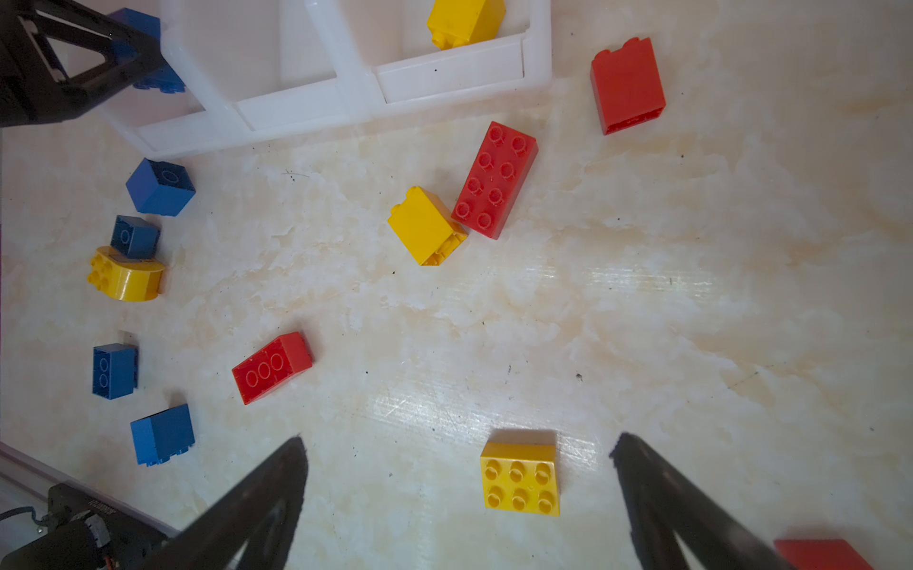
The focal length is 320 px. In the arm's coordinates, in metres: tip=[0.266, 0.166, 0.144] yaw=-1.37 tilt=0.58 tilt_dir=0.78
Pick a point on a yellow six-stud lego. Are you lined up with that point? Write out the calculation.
Yellow six-stud lego: pixel (519, 476)
Going straight down, the gripper lands at: (521, 351)
Gap right in the image: about 0.001 m
Gap up in the image: about -0.071 m
Image right, in the arm's axes = (cos(yaw), sin(yaw)) = (cos(-1.37), sin(-1.37)) = (0.199, -0.980)
Image up, in the arm's axes = (-sin(yaw), cos(yaw)) = (0.980, 0.199)
Move = gap right * image right + gap up * image up = 0.001 * (0.199, -0.980) + (-0.071) * (0.980, 0.199) = (-0.069, -0.015) m
Target = tip + move = (0.266, 0.166) + (-0.069, -0.015) = (0.197, 0.151) m
Length of the move = sqrt((-0.069)^2 + (-0.015)^2) = 0.071 m
Lined up (within 0.02 m)? 0.071 >= 0.02, so no
